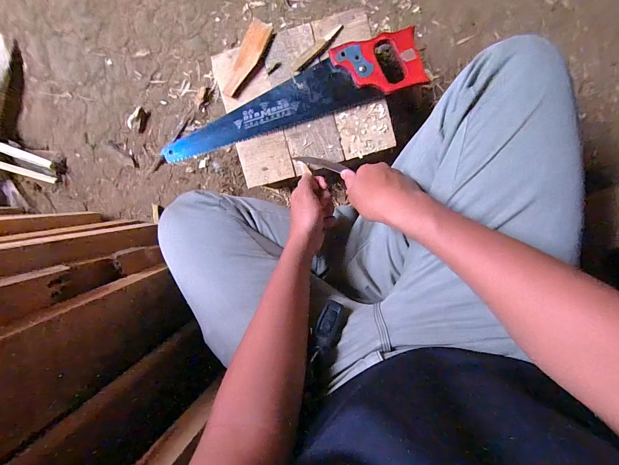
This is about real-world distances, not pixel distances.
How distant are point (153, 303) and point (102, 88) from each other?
473mm

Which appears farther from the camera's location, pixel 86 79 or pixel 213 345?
pixel 86 79

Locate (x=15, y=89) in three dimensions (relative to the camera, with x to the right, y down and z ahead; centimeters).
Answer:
(-61.4, -29.9, 61.6)

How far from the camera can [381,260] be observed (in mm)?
474

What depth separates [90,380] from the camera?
1.243 feet

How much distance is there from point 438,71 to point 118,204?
73.1 cm

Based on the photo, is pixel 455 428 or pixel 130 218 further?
pixel 130 218

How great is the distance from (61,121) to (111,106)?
0.388 ft

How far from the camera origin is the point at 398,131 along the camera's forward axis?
61.3 cm

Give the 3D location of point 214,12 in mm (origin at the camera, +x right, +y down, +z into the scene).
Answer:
(-190, -440, 590)

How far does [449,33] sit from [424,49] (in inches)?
2.07

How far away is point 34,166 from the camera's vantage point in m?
0.632

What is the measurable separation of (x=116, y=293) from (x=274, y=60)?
44.1 cm

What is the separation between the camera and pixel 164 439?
0.377 meters

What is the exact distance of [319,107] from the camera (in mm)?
496

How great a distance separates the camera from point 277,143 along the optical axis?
1.688 feet

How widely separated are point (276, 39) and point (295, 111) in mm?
117

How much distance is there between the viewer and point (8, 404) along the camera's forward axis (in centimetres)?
29.6

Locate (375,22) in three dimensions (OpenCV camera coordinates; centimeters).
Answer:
(12.9, -41.0, 57.5)

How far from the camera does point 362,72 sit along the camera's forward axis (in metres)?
0.471

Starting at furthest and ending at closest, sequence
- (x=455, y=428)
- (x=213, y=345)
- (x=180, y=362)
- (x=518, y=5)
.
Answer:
(x=518, y=5), (x=180, y=362), (x=213, y=345), (x=455, y=428)

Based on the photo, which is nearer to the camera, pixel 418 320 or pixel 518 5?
pixel 418 320

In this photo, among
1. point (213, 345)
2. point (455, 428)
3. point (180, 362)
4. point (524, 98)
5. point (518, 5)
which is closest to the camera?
point (455, 428)
